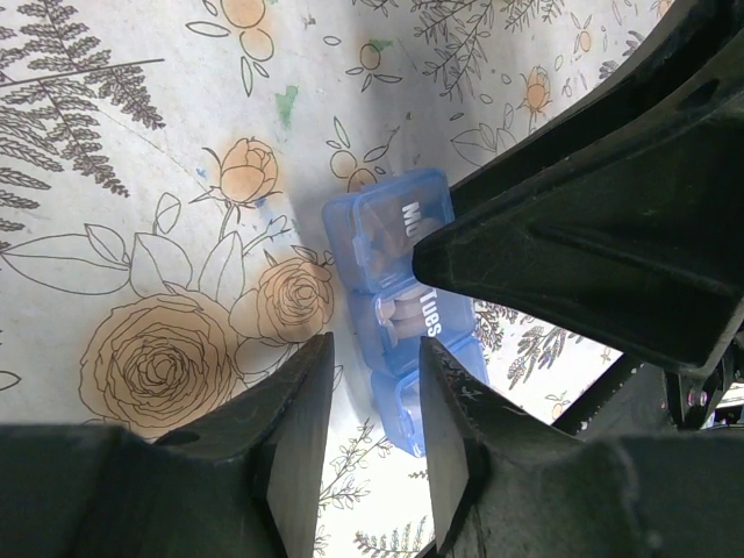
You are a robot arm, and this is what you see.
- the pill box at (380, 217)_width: 3.9 centimeters
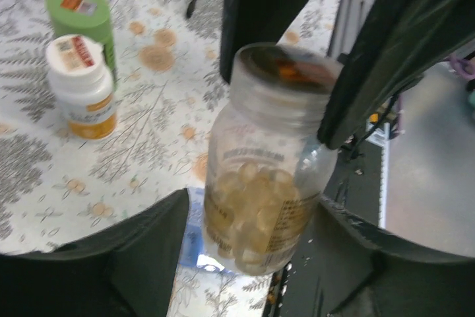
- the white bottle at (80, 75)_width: 4.8 centimeters
